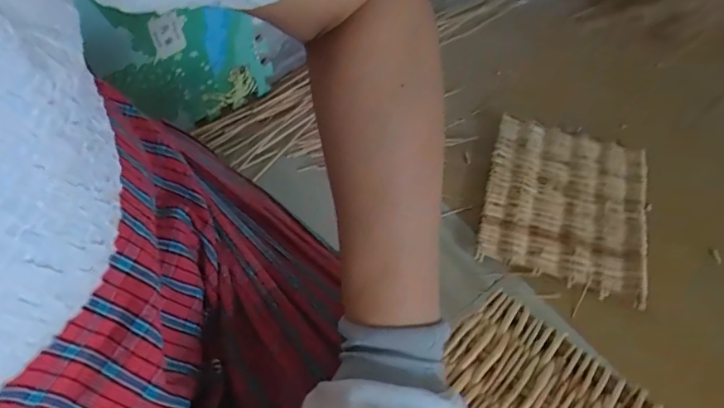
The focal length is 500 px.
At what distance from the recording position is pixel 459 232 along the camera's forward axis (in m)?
0.875

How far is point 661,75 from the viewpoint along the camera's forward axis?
1116 mm

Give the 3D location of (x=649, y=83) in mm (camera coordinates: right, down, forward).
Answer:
(653, -274, 1132)

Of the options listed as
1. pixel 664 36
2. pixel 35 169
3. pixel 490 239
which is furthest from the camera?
pixel 664 36

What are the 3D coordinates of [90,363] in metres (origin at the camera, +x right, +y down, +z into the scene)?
(-0.144, 0.085, 0.265)

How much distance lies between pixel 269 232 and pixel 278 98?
2.215 ft

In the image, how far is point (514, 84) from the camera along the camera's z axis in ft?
3.083

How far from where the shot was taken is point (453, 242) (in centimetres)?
85.1

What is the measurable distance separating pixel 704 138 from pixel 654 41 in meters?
0.285

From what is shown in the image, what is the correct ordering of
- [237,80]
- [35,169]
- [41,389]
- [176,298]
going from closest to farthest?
[35,169], [41,389], [176,298], [237,80]

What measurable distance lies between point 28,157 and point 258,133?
2.665 ft

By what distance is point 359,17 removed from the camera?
0.874ft

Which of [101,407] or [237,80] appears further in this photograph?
[237,80]

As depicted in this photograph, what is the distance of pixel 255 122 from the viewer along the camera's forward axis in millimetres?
970

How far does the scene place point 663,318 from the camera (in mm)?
833

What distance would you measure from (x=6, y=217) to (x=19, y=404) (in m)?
0.136

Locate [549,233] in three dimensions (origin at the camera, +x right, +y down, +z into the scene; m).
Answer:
(0.315, 0.049, 0.836)

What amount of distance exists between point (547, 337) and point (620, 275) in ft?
1.693

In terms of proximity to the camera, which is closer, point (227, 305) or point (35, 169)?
point (35, 169)

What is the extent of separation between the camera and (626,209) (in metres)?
0.851

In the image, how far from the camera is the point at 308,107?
1.006m

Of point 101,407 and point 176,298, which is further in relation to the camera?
point 176,298

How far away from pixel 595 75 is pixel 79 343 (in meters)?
1.122
